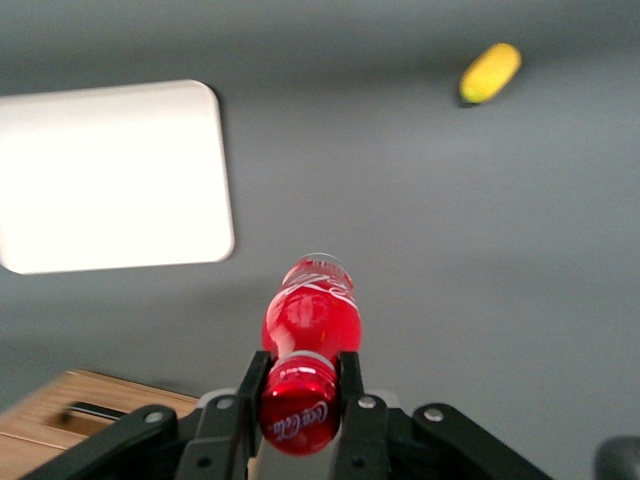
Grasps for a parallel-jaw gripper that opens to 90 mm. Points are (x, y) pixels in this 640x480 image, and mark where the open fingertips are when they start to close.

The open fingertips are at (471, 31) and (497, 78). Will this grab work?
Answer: No

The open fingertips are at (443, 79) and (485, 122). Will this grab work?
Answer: No

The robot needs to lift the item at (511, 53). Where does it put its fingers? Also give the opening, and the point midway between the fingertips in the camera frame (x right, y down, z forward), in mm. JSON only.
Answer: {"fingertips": [[471, 58], [503, 92]], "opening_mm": 65, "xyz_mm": [226, -229, 530]}

